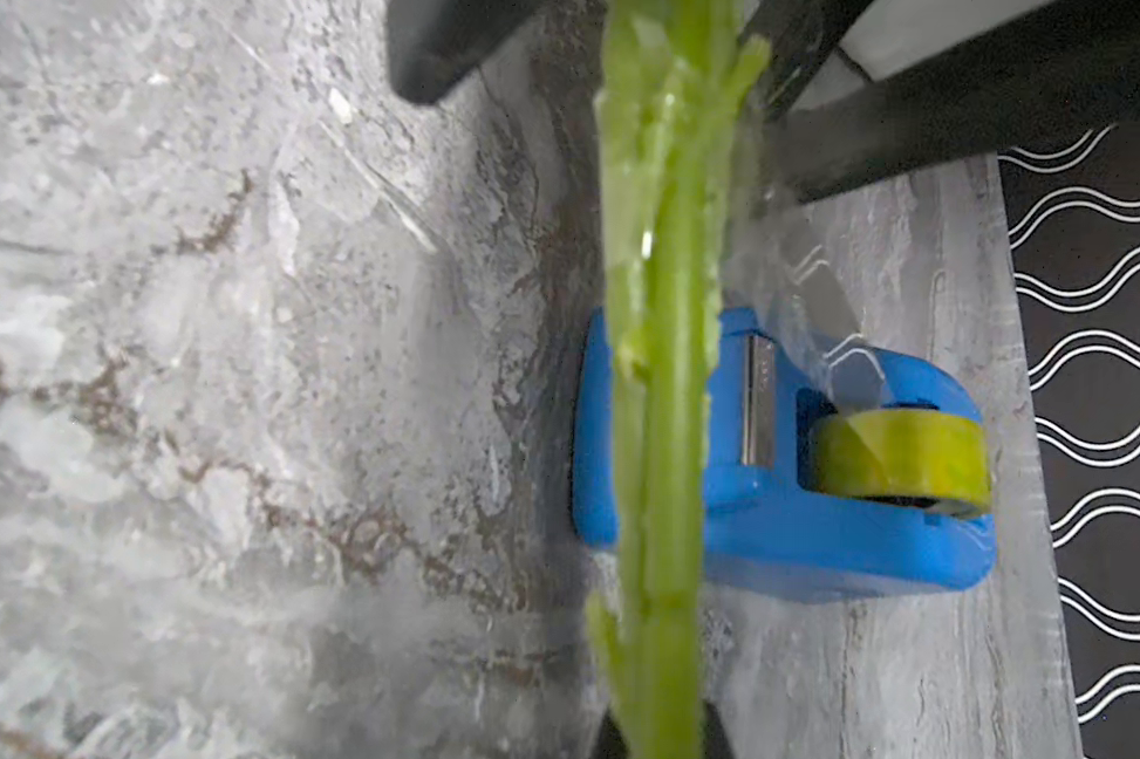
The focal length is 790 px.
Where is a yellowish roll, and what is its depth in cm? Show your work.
Pixel: (896, 456)
Opposite edges: (812, 440), (986, 470)
Span in pixels = √((986 − 812)² + (470 − 440)²) = 177 px
Physical span ≈ 4.2 cm
Distance = focal length × physical span / span in pixels = 790 × 4.2 / 177 = 18.7 cm
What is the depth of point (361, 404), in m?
0.138
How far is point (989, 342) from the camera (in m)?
0.388
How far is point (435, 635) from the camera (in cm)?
14.0
